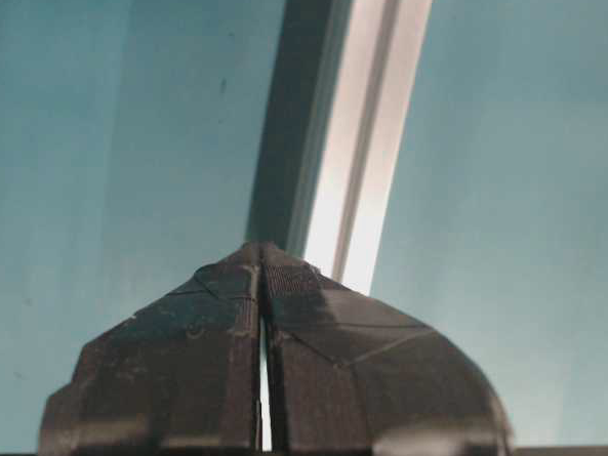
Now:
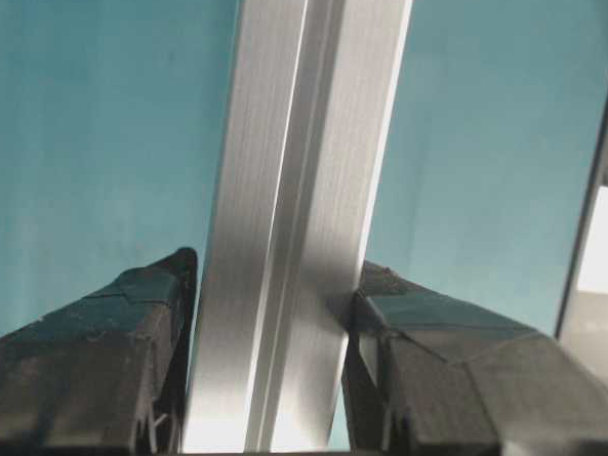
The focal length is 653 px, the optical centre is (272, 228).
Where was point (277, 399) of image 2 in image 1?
out of view
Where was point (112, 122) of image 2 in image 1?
[102, 178]
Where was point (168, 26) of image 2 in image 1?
[186, 28]
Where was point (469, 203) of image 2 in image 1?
out of view
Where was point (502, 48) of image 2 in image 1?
out of view
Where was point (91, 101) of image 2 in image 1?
[70, 148]
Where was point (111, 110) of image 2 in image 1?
[100, 160]
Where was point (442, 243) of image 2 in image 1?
[606, 347]
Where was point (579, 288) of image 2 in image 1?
out of view
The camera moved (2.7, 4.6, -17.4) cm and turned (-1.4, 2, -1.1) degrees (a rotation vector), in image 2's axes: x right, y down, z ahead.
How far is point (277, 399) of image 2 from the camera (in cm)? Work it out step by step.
In image 1: out of view, so can't triangulate
Estimated depth ≈ 12.8 cm
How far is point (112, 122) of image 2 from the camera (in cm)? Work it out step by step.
In image 1: (102, 178)
Lens distortion: small
With the camera's turn undone = (102, 178) rotated by (1.4, -2, 1.1) degrees = (78, 158)
Parallax in y = 158 - 122 = 36 px
Pixels from centre = 158 - 228 = -70 px
Depth = (focal length × move down - pixels from centre × move ahead) / parallax = (653 × 4.6 - (-70) × (-17.4)) / 36 = (3003.8 - 1218) / 36 = 1785.8 / 36 = 49.6 cm
